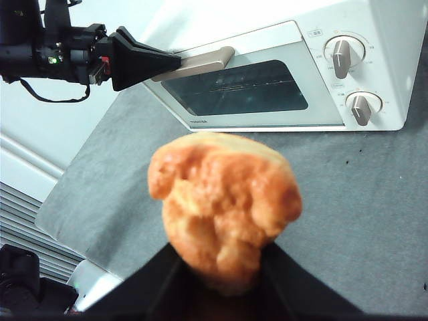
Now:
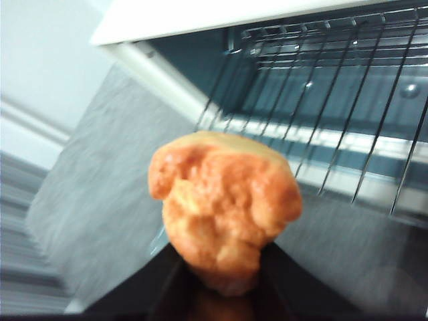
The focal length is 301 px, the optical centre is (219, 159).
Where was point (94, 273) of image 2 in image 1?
[100, 239]
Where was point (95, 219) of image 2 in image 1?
[100, 204]
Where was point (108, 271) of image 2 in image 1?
[113, 234]
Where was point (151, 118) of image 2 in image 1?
[146, 132]
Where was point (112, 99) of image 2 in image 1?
[114, 124]
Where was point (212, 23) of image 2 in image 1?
[191, 49]
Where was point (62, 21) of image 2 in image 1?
hidden
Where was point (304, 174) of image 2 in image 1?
hidden
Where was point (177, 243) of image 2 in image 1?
on the gripper
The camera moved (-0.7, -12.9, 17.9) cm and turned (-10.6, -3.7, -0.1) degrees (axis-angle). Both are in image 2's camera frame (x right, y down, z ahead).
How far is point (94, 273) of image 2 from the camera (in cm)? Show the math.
Same point in image 1: (100, 239)
Lens distortion: small
Without the rotation = (100, 239) rotated by (10.6, 3.7, 0.1) degrees = (125, 180)
Disparity in y = 180 − 273 = -93 px
Pixels from centre = 180 − 159 = 21 px
Depth = (focal length × move down − pixels from centre × move ahead) / disparity = (301 × (-12.9) − 21 × 17.9) / (-93) = (-3882.9 − 375.9) / (-93) = -4258.8 / (-93) = 45.8 cm
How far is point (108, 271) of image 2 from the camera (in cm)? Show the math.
Same point in image 1: (113, 234)
Lens distortion: small
Without the rotation = (113, 234) rotated by (10.6, 3.7, 0.1) degrees = (137, 176)
Disparity in y = 176 − 271 = -95 px
Pixels from centre = 176 − 159 = 17 px
Depth = (focal length × move down − pixels from centre × move ahead) / disparity = (301 × (-12.9) − 17 × 17.9) / (-95) = (-3882.9 − 304.3) / (-95) = -4187.2 / (-95) = 44.1 cm
